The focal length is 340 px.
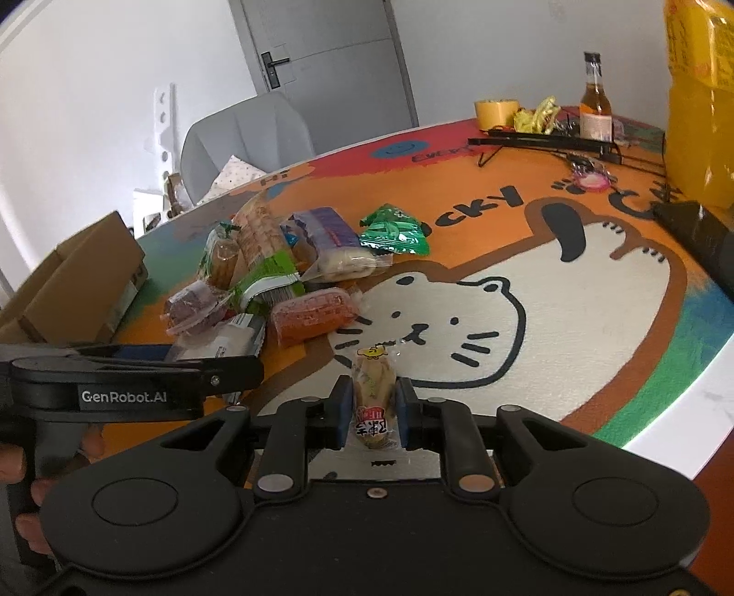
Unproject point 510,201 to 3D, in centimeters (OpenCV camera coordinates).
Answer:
(12.8, -9.7, 30.3)

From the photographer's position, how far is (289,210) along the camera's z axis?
1.347ft

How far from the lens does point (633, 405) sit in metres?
0.13

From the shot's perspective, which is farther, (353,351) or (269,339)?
(269,339)

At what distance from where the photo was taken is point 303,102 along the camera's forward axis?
1.71 meters

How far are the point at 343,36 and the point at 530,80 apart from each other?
1.26m

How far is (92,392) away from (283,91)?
6.633ft

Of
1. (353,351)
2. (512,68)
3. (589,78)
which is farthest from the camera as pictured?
(512,68)

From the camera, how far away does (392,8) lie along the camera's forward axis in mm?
1437

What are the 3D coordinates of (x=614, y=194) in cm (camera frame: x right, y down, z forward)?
(24.5, -11.2, 27.8)

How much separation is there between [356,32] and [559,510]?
7.140 feet

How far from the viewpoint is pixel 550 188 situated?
310 mm

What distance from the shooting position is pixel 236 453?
0.07 meters

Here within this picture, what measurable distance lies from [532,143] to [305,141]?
32.04 inches

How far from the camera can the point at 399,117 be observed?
1.91 m

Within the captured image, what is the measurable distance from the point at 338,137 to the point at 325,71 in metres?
0.43

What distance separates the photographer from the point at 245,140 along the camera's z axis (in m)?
1.05

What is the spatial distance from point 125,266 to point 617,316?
1.525ft

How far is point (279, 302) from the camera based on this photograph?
0.22 metres

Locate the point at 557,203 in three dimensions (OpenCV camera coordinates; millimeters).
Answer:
(172, -95, 285)

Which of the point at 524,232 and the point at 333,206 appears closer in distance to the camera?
the point at 524,232

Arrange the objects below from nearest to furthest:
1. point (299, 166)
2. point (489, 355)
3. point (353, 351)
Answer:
point (489, 355), point (353, 351), point (299, 166)

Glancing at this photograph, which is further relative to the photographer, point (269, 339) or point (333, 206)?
point (333, 206)
